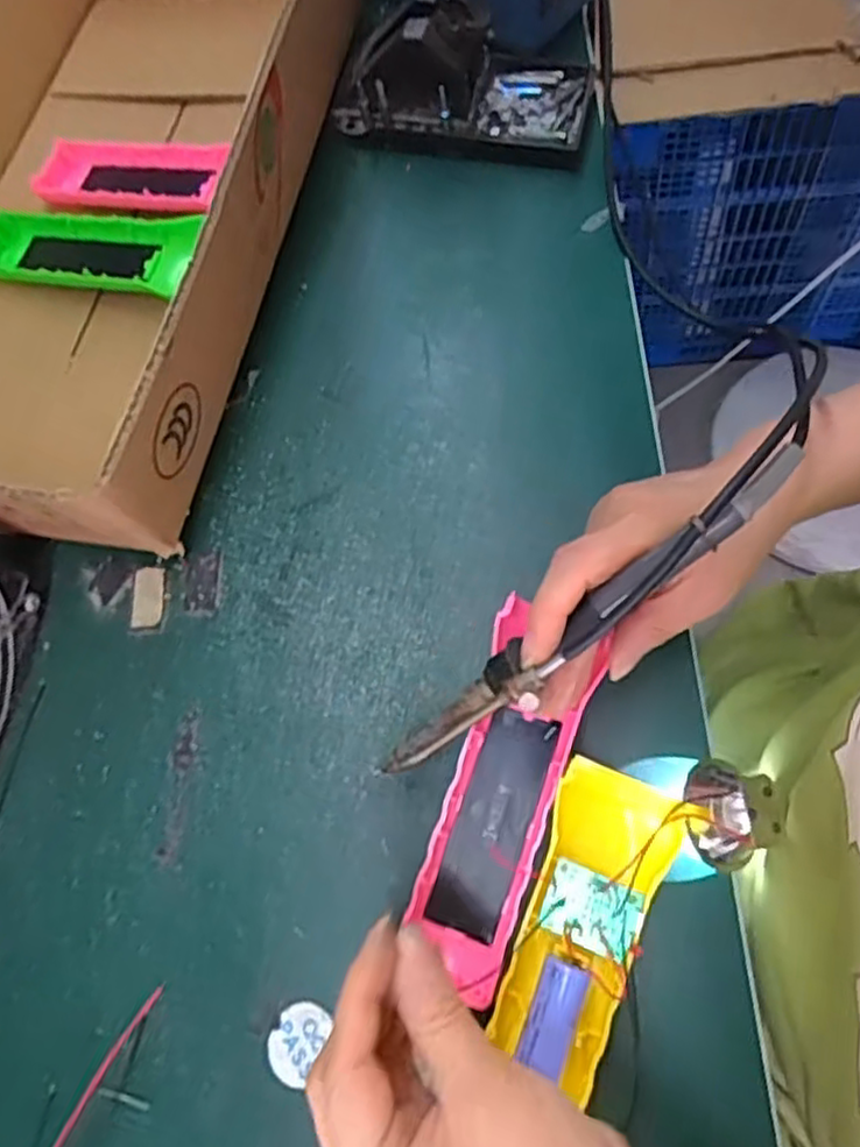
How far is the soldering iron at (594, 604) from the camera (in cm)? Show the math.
Edges: (385, 772), (803, 456)
Real size across the view ≈ 19.9 cm
Apparent size = √((803 − 385)² + (772 − 456)²) = 524 px
Focal length ≈ 760 px
Depth = focal length × real size ÷ apparent size = 760 × 19.9 ÷ 524 = 28.9 cm
